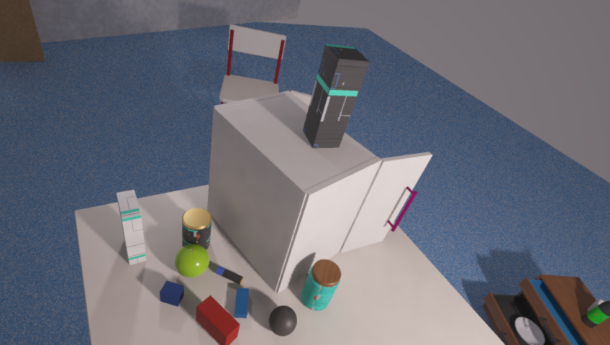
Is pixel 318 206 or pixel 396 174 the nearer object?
pixel 318 206

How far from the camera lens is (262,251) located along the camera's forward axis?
0.861 m

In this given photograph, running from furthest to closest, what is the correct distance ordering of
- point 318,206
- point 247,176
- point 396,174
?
point 396,174 > point 247,176 > point 318,206

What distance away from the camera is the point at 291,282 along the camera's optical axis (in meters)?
0.899

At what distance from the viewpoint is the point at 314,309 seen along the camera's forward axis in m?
0.856

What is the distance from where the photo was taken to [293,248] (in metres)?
0.762

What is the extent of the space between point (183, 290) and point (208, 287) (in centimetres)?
7.2

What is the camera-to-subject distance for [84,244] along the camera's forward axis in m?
0.864

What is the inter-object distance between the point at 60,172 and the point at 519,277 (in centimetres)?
316.1

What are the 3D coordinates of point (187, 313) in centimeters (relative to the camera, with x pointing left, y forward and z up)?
(27.5, 79.1, -32.9)

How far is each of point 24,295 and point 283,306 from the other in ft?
4.911

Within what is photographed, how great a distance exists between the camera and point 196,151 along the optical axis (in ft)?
8.617

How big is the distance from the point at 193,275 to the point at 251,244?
159 millimetres

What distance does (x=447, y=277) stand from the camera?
2229 millimetres

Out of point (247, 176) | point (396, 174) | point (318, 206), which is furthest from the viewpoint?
point (396, 174)

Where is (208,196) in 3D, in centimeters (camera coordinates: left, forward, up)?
(28.4, 100.1, -7.1)

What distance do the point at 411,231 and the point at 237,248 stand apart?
1.827 metres

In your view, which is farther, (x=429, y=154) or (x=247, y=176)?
(x=429, y=154)

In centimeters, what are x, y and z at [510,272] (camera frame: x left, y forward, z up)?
(-145.0, 238.8, -70.9)

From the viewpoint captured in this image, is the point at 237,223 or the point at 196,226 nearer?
the point at 196,226

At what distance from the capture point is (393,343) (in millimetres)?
848

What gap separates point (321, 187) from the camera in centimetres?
68.1

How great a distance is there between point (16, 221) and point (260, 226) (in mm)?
1782
